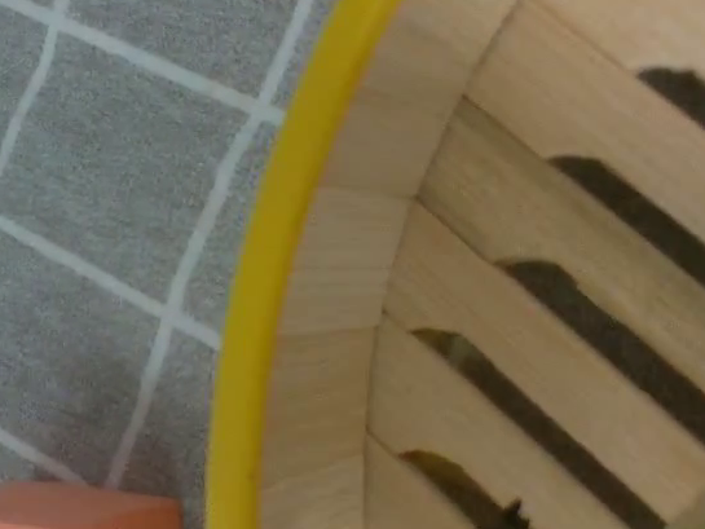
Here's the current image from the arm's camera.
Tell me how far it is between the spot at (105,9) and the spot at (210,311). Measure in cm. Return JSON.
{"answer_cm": 5.6}
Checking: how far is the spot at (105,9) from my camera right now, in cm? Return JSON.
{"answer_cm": 20.4}
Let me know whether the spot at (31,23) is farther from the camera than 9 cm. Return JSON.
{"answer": true}
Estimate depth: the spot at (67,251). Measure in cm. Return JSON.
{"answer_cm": 21.0}
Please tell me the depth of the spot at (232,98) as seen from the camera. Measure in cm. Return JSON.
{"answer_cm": 19.5}
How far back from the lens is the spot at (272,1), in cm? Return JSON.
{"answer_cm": 19.3}
